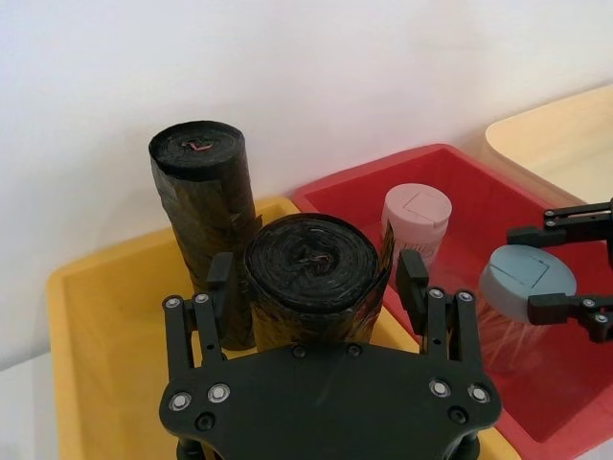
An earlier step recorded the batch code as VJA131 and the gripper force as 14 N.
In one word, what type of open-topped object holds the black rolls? Bin
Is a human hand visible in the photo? No, there is no human hand visible in the photo.
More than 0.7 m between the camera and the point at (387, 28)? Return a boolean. False
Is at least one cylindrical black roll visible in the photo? Yes, it is.
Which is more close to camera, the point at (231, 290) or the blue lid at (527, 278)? The point at (231, 290).
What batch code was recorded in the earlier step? The recorded batch code was VJA131.
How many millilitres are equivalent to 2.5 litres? 2,500 millilitres
